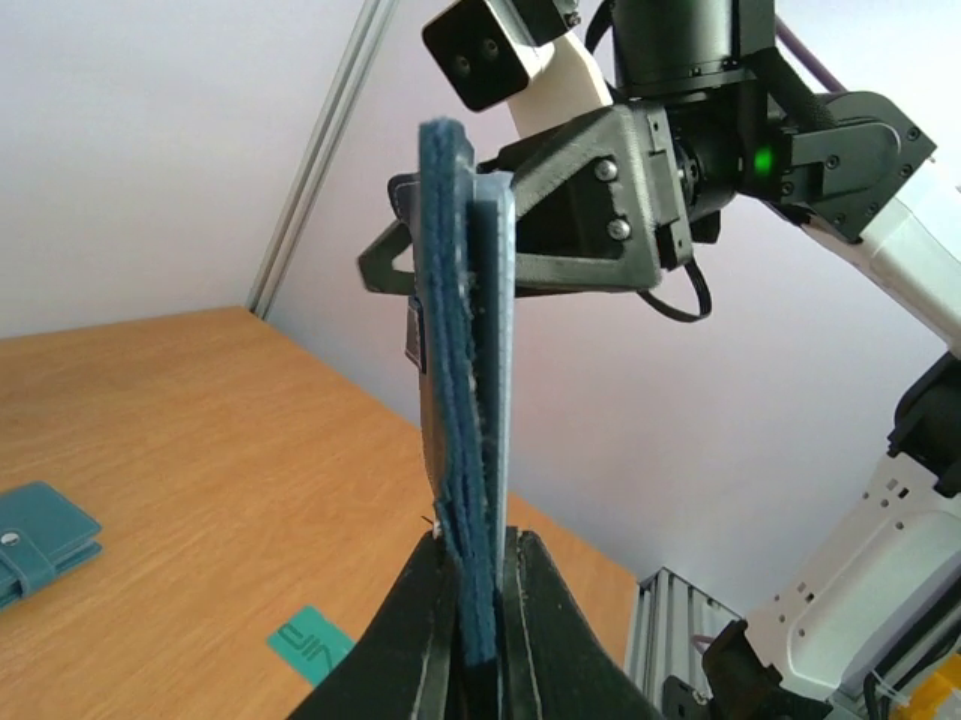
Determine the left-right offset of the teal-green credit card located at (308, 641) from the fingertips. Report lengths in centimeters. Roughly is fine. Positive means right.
-14
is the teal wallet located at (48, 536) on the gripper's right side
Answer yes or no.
No
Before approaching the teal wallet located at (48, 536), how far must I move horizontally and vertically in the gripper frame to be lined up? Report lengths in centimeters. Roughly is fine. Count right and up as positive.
-30, -22
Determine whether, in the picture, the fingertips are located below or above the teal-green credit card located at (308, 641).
Above
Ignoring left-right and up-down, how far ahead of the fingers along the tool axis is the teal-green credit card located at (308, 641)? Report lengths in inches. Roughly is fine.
9
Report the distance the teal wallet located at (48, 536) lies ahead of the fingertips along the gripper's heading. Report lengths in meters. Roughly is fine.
0.23
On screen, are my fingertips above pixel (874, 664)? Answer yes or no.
Yes
